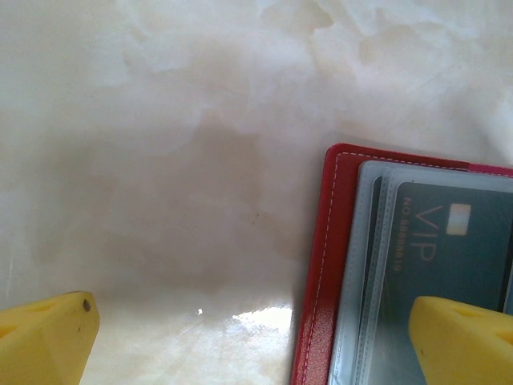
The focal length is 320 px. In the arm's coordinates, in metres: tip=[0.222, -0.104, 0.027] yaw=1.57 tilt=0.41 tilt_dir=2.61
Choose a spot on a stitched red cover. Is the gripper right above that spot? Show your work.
Stitched red cover: pixel (345, 158)
Going straight down, the gripper lands at: (242, 286)
Gap right in the picture ≈ 0.034 m
Gap up in the picture ≈ 0.046 m
Picture right, in the arm's axes = (cos(yaw), sin(yaw)) = (cos(1.57), sin(1.57)) = (0.001, 1.000)
Picture up, in the arm's axes = (-sin(yaw), cos(yaw)) = (-1.000, 0.001)
Move = gap right · picture right + gap up · picture up = 0.034 · (0.001, 1.000) + 0.046 · (-1.000, 0.001) = (-0.046, 0.034) m
Target = tip + move = (0.222, -0.104) + (-0.046, 0.034) = (0.176, -0.070) m
Length of the move = √((-0.046)² + 0.034²) = 0.057 m
Lined up (within 0.02 m)? 0.057 ≥ 0.02, so no
